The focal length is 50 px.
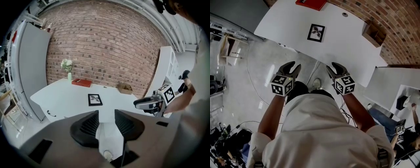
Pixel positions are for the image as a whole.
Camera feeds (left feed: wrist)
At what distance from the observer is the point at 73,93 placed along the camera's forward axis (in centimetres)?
42.8

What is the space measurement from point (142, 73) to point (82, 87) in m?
1.08

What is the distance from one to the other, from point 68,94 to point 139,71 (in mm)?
1126

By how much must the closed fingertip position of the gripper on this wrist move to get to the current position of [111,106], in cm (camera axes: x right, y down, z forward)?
(4.0, 13.9, 30.2)

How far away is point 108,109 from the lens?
0.37 m

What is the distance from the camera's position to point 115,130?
0.900ft

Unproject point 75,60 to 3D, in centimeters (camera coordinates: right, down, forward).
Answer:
(-44.9, -35.3, 62.8)

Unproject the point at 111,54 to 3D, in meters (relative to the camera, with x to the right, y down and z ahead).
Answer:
(0.086, -0.446, 0.661)

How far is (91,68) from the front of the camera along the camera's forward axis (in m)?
0.70

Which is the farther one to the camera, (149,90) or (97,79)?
(149,90)

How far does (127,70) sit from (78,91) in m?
0.78

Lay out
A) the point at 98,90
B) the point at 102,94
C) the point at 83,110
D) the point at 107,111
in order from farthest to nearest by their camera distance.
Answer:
the point at 98,90 → the point at 102,94 → the point at 107,111 → the point at 83,110

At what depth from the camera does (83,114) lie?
0.08m

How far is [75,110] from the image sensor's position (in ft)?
0.91

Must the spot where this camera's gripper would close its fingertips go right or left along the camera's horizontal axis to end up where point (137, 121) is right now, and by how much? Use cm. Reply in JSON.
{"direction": "right", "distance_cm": 3.0}

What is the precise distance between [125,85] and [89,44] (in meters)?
0.83

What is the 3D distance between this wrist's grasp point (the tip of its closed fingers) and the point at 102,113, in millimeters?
266

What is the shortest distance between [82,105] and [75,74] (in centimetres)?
56.6

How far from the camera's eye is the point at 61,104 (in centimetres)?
27.3

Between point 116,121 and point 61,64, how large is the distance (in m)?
0.80

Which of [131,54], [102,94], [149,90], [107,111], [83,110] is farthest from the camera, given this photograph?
[149,90]

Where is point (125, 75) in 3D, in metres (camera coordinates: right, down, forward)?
(0.341, -0.159, 0.806)

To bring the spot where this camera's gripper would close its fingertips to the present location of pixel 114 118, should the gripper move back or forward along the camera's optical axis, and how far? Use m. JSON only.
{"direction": "forward", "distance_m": 0.191}

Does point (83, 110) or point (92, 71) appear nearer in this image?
point (83, 110)

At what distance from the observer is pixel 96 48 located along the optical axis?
604 millimetres

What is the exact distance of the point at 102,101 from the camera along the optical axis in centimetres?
44.0

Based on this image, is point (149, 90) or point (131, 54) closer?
point (131, 54)
